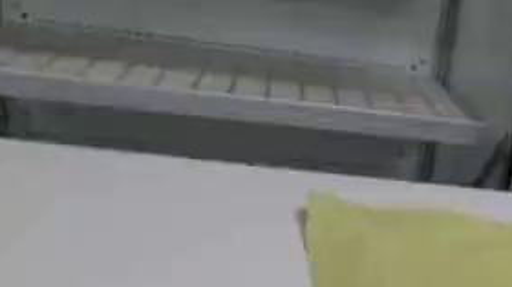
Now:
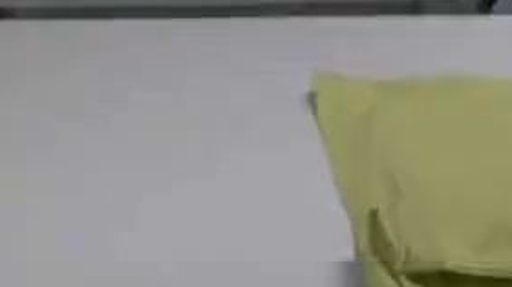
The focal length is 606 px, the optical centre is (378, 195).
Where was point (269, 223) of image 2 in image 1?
out of view
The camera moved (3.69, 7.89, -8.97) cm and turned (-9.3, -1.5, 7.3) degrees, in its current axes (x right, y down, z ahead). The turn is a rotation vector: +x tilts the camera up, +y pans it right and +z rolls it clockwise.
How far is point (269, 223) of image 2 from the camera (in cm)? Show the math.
In image 1: out of view, so can't triangulate
Depth ≈ 29.8 cm
